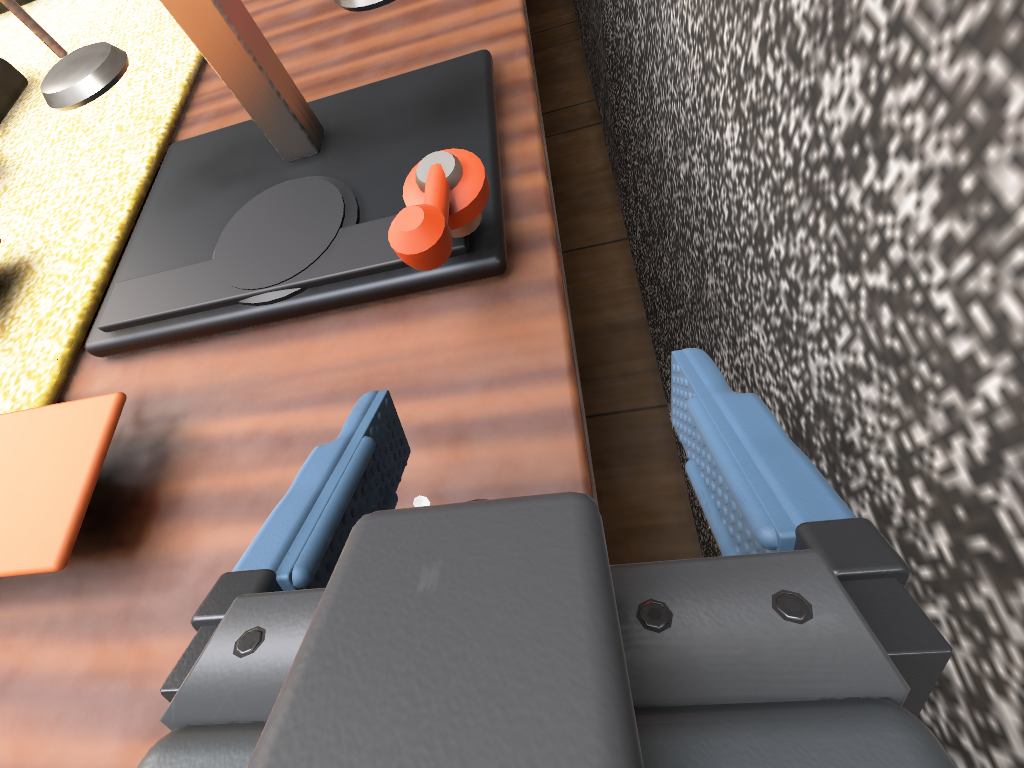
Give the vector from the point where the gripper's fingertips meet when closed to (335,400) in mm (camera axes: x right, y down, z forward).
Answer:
(-107, 2, 99)

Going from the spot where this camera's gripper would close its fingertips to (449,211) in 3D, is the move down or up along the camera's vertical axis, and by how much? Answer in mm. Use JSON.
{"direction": "up", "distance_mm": 91}

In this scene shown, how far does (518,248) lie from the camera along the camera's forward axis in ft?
0.900

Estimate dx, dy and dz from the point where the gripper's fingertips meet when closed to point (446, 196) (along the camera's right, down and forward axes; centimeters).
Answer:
(-3.7, -9.4, 5.1)

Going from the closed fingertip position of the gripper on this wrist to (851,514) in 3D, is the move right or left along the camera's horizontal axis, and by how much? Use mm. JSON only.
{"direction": "right", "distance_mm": 55}

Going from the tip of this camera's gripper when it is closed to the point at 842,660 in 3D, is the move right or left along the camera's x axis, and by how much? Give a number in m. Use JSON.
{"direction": "right", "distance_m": 0.033}

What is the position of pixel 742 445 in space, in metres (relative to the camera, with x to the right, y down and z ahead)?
(0.052, 0.014, 0.102)

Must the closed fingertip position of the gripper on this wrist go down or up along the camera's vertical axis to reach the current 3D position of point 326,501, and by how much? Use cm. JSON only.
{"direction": "down", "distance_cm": 2.2}

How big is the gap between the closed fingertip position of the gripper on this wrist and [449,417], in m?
0.087

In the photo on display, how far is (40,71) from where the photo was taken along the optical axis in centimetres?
57.7

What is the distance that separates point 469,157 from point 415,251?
8.4 cm

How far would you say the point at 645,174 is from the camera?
787 millimetres

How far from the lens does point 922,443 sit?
0.207m

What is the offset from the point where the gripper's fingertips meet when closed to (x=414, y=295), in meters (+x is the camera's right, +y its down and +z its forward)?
(-0.066, -0.062, 0.120)

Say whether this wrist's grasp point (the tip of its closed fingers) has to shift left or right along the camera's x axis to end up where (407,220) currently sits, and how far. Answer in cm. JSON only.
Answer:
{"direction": "left", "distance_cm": 4.6}

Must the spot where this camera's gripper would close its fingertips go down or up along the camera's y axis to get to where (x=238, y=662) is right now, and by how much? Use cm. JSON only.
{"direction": "down", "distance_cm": 3.4}

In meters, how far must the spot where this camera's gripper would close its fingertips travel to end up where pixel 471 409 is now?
0.082

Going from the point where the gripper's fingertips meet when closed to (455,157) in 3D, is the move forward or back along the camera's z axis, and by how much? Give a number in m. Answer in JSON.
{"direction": "forward", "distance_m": 0.062}
